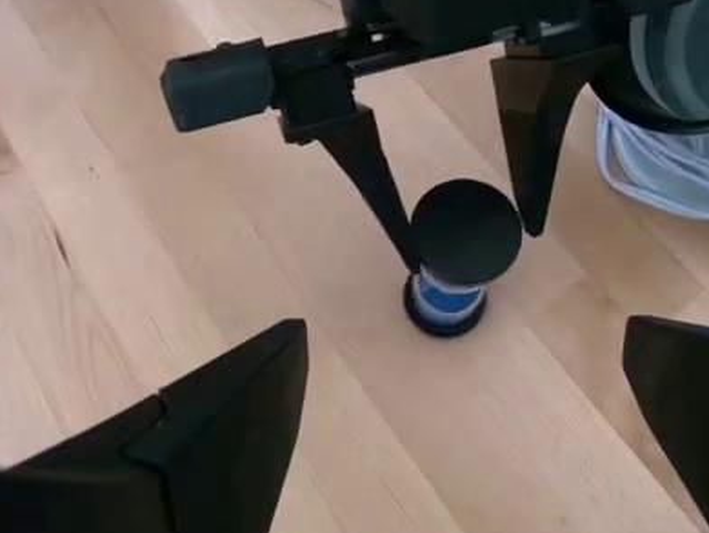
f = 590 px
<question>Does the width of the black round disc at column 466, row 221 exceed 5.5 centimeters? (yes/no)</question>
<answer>no</answer>
